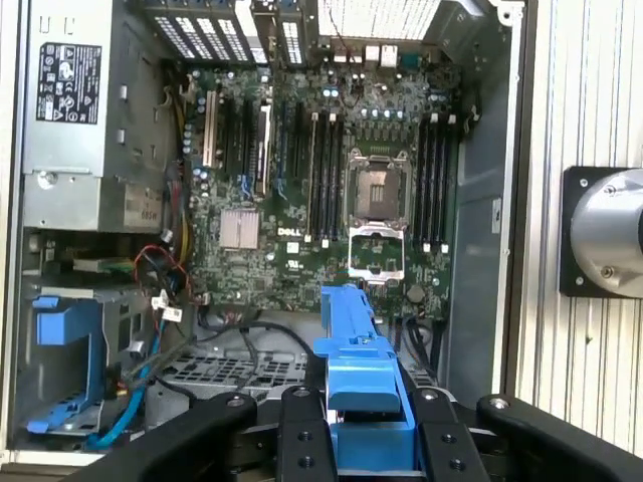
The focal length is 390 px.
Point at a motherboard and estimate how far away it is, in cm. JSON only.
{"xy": [325, 165], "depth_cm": 45.8}
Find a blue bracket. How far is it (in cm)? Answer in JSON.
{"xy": [61, 323], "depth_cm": 32.8}
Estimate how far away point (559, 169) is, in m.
0.48
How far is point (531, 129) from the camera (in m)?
0.31
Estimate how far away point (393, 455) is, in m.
0.09
